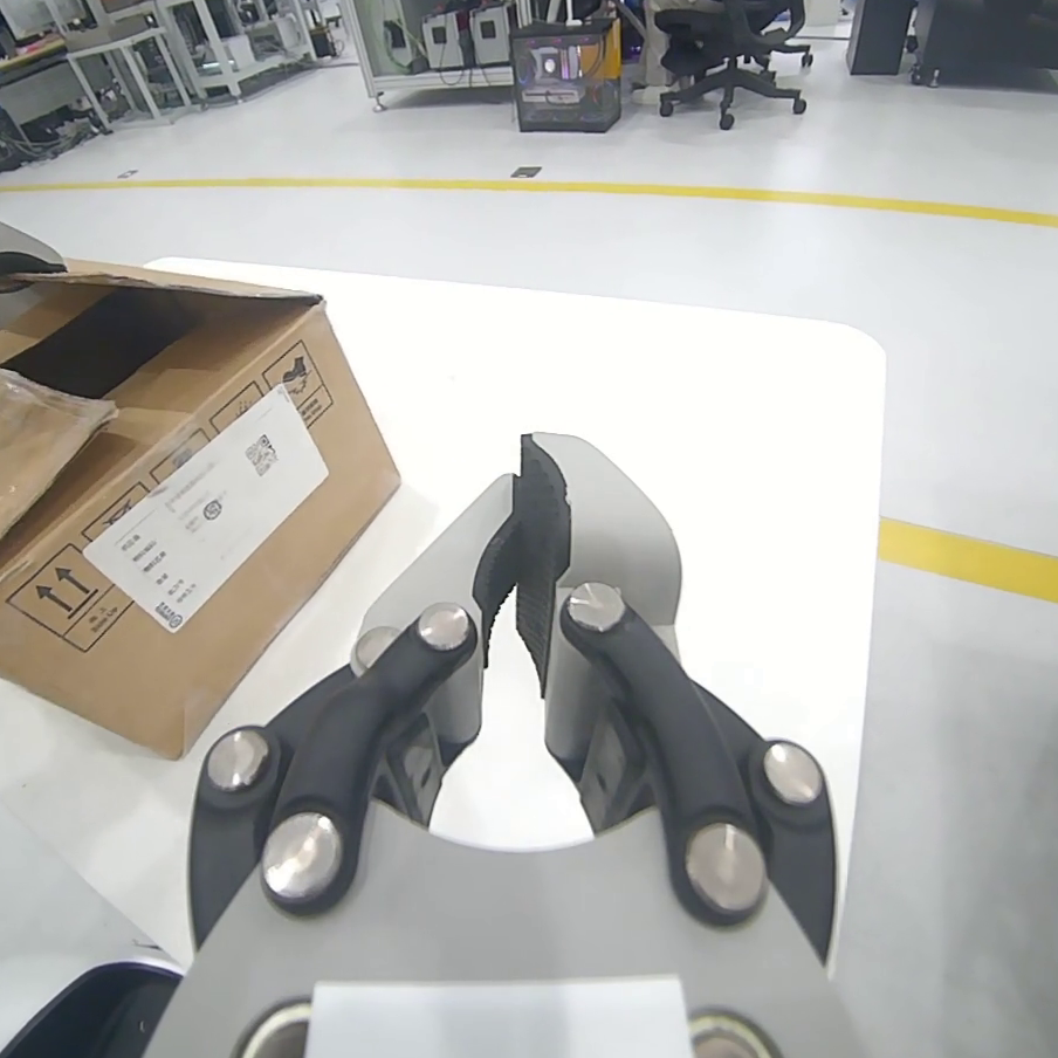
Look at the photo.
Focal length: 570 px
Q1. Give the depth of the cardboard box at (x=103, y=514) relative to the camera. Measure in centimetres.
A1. 25.6 cm

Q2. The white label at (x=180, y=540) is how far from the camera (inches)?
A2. 11.6 in

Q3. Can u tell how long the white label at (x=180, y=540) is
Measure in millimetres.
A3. 129 mm

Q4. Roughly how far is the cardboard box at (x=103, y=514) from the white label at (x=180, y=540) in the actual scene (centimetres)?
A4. 4.4 cm

